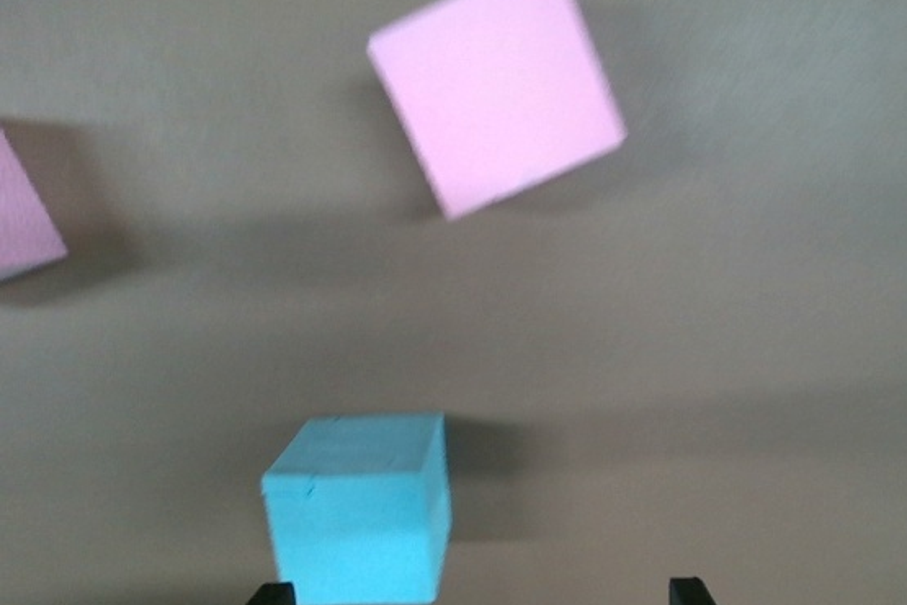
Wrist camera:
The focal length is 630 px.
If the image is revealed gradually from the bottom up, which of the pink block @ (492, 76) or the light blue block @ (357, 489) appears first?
the light blue block
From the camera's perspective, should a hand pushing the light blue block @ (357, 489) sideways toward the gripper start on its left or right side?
left
